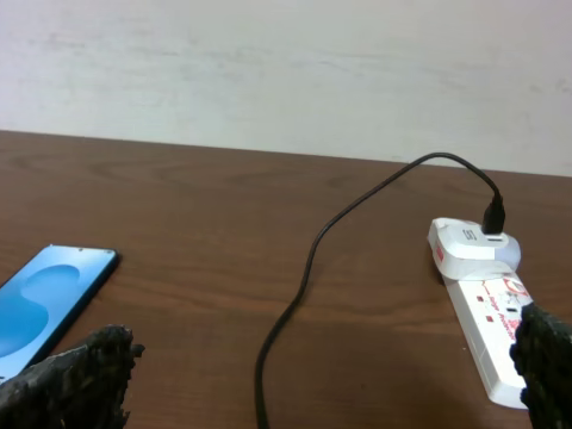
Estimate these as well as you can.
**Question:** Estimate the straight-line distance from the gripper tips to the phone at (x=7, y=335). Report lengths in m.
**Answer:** 0.290 m

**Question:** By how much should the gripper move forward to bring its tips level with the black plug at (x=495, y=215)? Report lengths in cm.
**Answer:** 25.5 cm

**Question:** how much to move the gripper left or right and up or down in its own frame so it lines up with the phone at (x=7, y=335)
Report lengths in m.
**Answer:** left by 0.220 m; down by 0.125 m

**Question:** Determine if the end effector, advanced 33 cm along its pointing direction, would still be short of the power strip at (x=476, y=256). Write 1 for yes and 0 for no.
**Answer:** 0

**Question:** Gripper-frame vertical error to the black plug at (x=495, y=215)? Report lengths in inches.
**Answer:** down by 3.1 in

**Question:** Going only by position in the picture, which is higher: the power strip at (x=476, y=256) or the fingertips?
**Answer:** the power strip at (x=476, y=256)

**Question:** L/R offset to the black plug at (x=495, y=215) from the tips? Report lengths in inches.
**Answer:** right by 6.7 in

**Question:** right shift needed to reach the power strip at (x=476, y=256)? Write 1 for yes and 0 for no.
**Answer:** 1

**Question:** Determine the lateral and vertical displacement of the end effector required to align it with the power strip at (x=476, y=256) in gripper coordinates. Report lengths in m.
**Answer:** right by 0.145 m; down by 0.106 m

